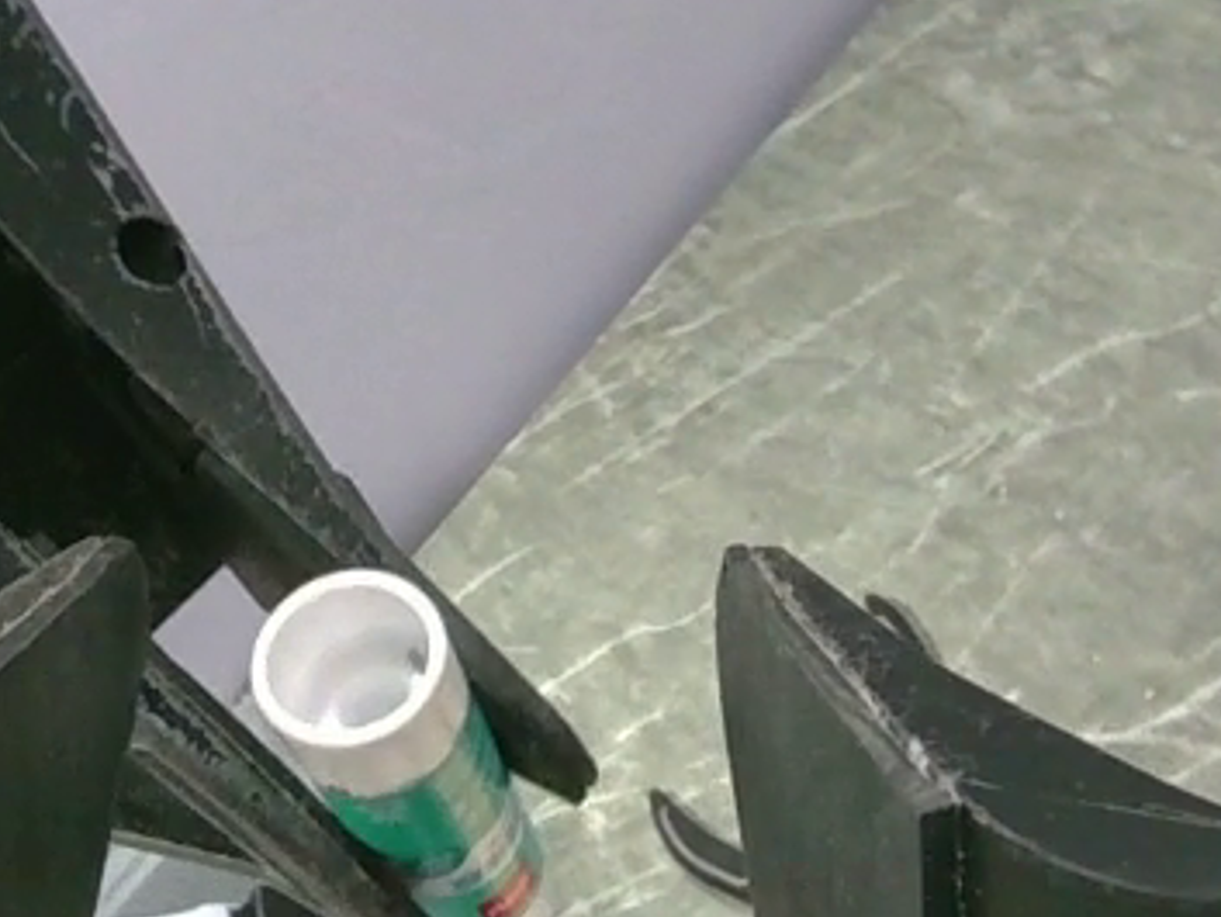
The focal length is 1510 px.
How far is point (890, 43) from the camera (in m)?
0.74
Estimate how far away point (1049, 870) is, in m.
0.06
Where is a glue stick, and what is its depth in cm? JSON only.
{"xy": [357, 683], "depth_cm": 15.4}
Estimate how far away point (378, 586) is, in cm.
15.1
